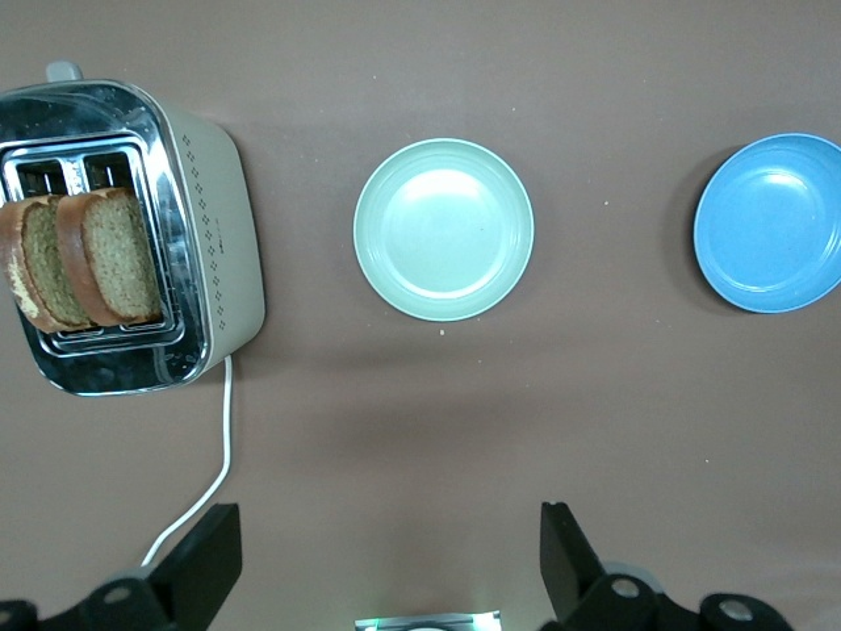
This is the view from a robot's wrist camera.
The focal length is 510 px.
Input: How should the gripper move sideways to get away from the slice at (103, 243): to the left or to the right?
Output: right
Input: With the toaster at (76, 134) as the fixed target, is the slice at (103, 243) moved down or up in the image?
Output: up
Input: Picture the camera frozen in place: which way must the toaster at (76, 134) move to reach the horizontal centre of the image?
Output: right
